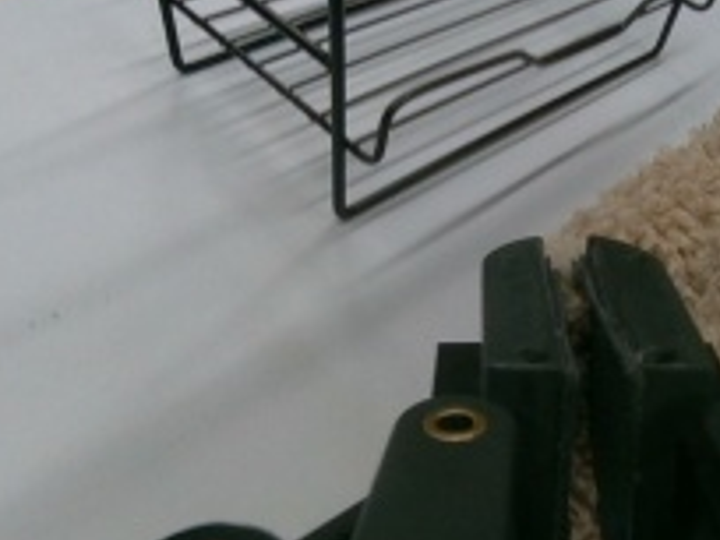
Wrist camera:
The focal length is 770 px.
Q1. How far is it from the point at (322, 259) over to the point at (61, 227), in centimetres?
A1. 8.5 centimetres.

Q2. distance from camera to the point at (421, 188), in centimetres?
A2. 28.8 centimetres.

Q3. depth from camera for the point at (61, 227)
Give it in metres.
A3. 0.268 metres.

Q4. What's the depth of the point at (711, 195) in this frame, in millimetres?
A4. 119 millimetres.

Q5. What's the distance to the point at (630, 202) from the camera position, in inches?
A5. 4.8 inches.

